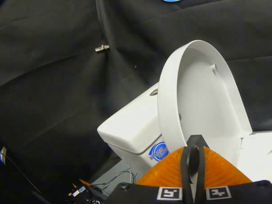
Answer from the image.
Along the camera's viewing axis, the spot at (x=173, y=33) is 780 mm out.
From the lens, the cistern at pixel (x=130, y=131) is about 283 mm away.
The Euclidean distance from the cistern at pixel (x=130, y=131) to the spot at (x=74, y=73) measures 919 mm.
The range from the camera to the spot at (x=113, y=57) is 1183 mm.
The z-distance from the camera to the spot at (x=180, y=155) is 127 mm.
